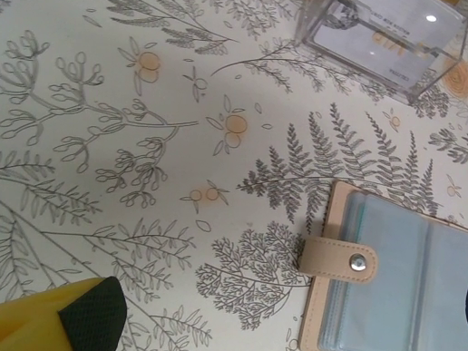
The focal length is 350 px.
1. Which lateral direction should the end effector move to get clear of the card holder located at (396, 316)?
left
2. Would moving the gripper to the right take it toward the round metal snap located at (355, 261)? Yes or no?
yes
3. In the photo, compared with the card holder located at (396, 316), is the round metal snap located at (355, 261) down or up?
up
